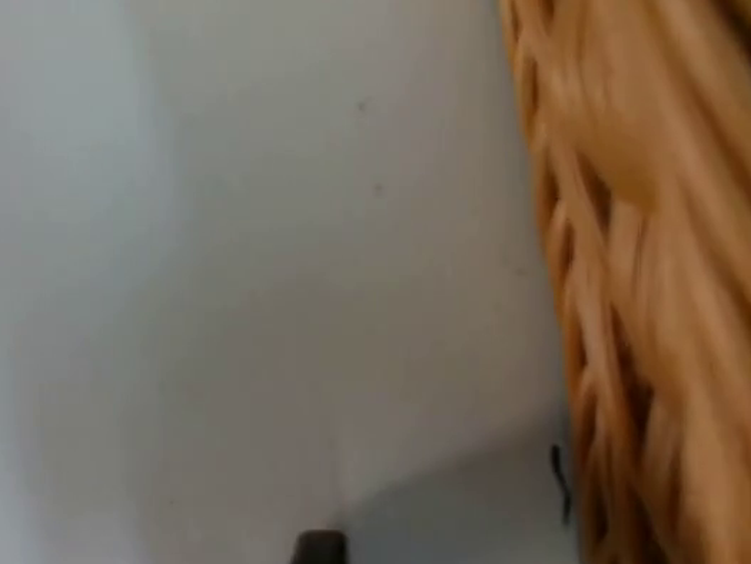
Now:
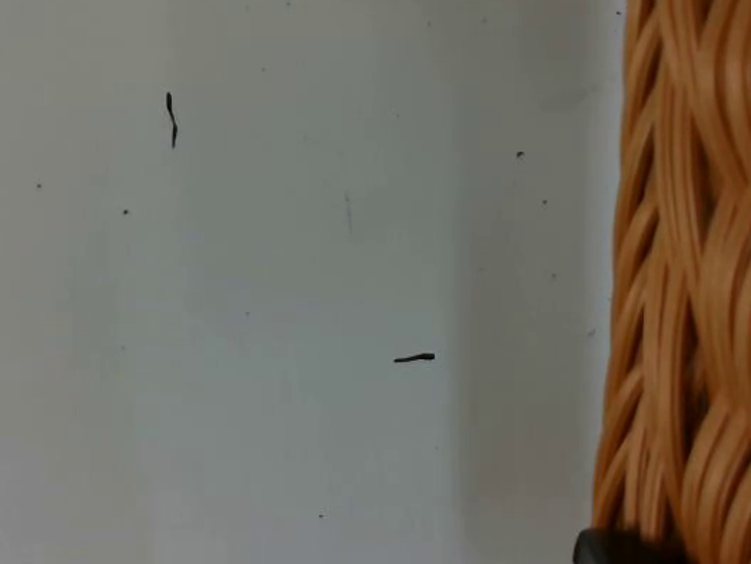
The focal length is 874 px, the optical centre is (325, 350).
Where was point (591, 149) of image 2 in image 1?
out of view
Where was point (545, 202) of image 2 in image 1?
out of view
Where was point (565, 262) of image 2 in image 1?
out of view
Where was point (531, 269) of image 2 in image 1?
out of view
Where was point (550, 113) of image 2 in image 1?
out of view
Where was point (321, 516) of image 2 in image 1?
out of view
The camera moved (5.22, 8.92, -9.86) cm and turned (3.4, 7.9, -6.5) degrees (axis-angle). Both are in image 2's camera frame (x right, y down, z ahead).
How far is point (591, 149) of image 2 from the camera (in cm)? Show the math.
In image 1: out of view, so can't triangulate
Estimated depth ~ 27.6 cm
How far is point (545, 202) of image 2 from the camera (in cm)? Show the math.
In image 1: out of view, so can't triangulate
Estimated depth ~ 27.3 cm
